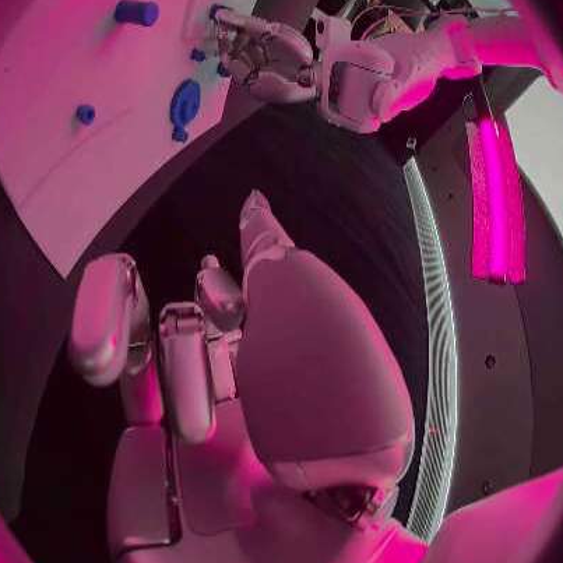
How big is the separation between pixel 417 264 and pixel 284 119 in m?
1.53

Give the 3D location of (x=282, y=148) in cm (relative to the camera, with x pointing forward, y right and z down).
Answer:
(109.1, 1.8, -67.4)

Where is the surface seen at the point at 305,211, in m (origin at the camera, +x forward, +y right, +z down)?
(0.979, 0.128, -0.297)

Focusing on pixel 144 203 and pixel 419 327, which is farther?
pixel 419 327

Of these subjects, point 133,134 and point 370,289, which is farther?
point 370,289

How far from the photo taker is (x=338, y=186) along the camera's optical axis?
1235 mm

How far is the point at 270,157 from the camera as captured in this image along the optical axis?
1.01m

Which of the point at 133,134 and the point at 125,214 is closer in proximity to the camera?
the point at 133,134

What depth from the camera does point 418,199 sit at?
205.3 cm

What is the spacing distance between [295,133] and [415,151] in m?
2.54

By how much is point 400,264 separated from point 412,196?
1.47m

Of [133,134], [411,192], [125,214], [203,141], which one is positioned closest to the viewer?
[133,134]

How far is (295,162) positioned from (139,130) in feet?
3.50

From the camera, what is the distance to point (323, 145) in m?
1.36

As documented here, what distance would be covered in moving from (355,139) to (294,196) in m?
1.47

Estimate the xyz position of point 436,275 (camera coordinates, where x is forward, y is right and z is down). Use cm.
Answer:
(145.4, 146.9, -4.6)

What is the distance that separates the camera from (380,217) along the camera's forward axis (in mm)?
1402

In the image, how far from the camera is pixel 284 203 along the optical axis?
925 mm

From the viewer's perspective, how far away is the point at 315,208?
3.365 ft

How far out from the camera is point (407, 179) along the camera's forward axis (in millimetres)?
2370

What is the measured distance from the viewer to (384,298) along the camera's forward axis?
1.08 m

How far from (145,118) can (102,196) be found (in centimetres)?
9.5

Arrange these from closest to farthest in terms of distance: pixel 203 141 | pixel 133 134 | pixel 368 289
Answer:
pixel 133 134 → pixel 203 141 → pixel 368 289
